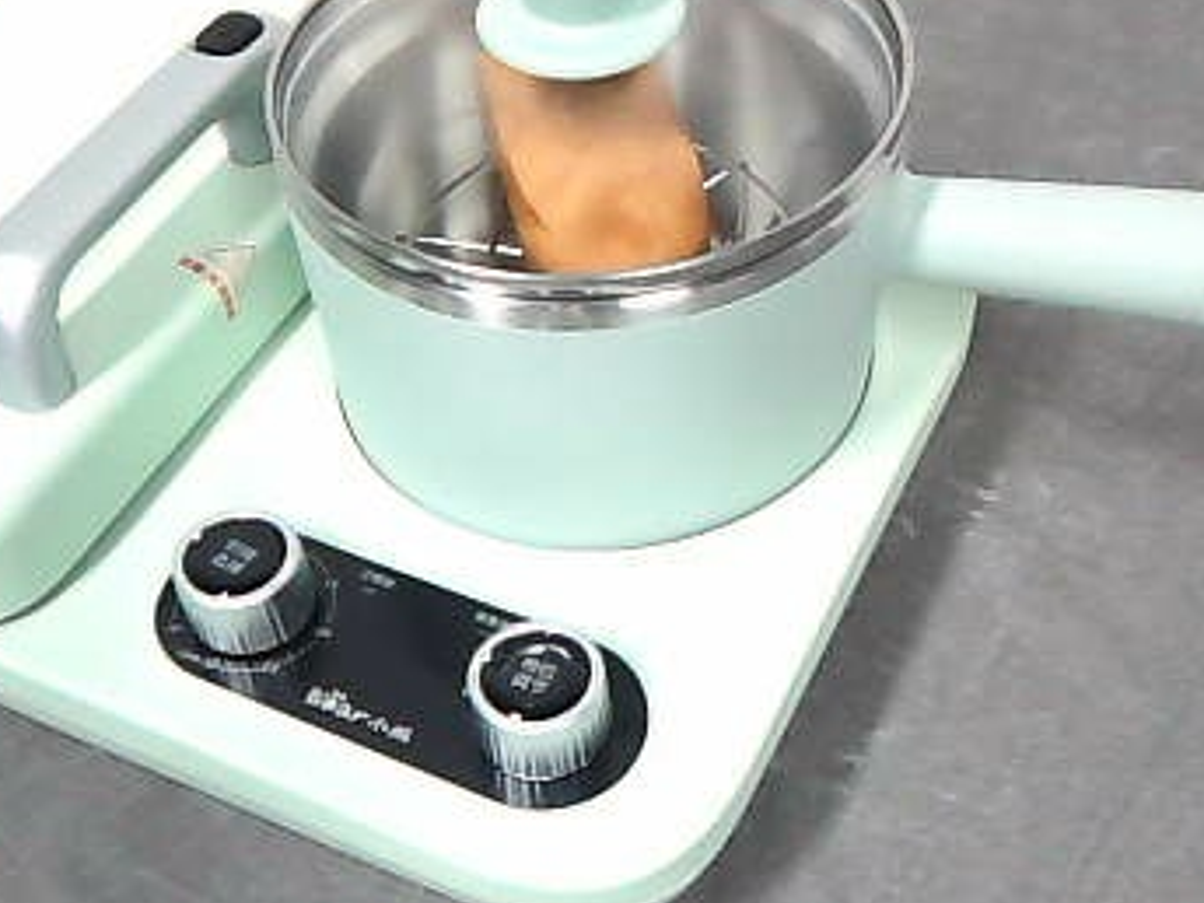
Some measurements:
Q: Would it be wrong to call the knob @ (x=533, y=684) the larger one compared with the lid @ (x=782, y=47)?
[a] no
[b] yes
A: b
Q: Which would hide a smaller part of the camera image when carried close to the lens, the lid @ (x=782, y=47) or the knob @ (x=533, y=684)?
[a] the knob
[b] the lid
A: a
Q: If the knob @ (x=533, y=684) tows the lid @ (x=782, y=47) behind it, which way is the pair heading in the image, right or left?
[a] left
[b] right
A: a
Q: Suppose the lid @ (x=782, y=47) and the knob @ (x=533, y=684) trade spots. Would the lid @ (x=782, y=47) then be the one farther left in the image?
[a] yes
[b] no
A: a
